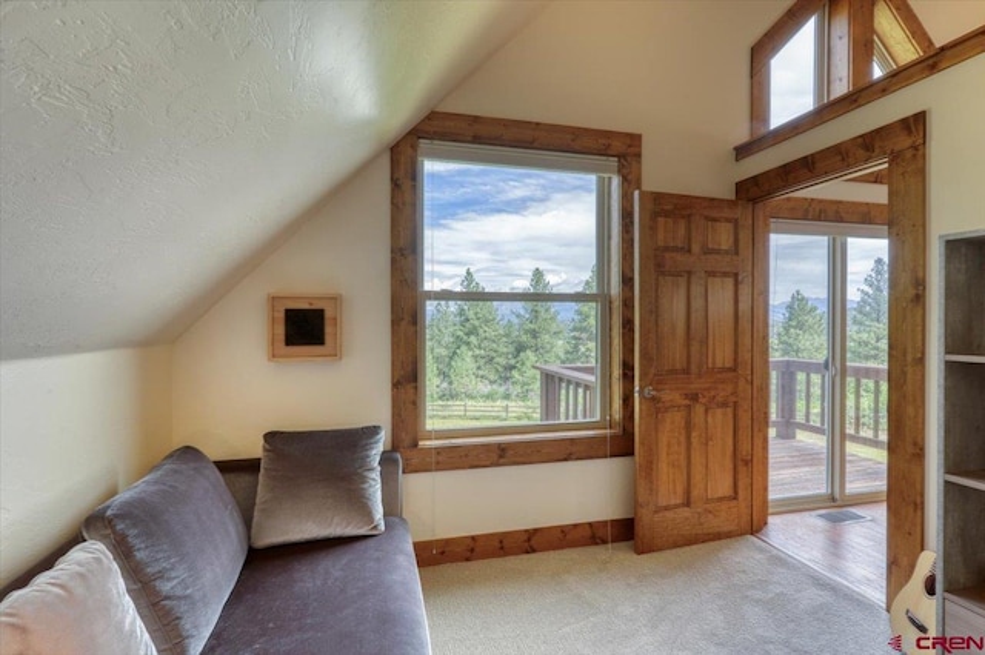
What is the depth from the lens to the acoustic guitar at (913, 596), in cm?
175.4
